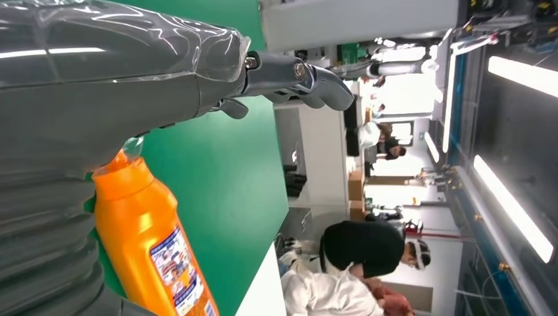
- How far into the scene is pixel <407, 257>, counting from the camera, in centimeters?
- Approximately 169.2 cm.
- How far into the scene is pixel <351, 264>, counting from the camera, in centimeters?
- Approximately 170.9 cm.
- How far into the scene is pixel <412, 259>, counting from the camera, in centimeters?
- Approximately 168.4 cm.
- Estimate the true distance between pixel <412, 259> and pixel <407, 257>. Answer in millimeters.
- Approximately 27 mm.
